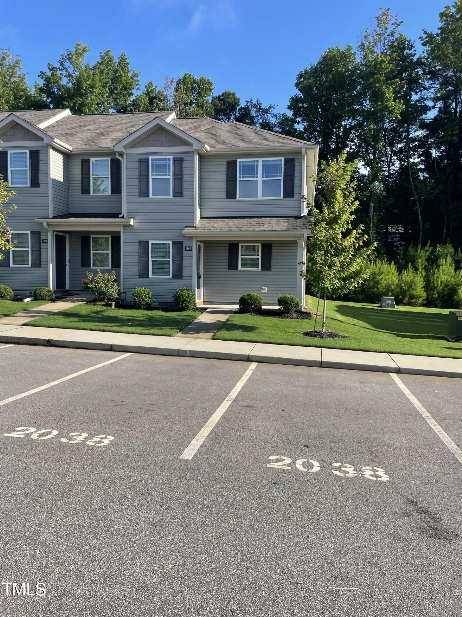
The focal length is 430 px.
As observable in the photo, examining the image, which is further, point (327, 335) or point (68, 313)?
point (68, 313)

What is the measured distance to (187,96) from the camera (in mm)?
40188

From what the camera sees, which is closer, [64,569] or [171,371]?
[64,569]

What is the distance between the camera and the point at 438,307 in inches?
973

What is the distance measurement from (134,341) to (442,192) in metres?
33.6

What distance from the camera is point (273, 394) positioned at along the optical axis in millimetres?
7156

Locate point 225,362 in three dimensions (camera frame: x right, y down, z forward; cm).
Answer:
(-13, 124, 994)

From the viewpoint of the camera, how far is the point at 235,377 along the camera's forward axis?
27.5 feet

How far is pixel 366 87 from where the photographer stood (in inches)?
1303

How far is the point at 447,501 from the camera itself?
378cm

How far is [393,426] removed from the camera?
5723mm

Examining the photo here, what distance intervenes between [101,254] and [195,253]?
15.6 feet

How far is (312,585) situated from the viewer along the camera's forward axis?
2654 mm

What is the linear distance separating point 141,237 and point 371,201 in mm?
21974

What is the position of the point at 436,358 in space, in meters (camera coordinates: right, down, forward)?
(5.09, 1.23, 10.70)

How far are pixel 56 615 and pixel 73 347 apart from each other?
9.14 meters

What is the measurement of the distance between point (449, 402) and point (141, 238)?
1394cm

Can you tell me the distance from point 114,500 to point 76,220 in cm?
1611

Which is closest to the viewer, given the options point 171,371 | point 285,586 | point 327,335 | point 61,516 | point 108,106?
point 285,586

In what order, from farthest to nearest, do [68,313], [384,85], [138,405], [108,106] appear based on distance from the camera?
[108,106] > [384,85] > [68,313] > [138,405]

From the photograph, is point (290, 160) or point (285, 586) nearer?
point (285, 586)

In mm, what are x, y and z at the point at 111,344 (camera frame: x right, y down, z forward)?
(-2994, 912, 10828)

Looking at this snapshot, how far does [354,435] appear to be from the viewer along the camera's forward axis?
531 cm
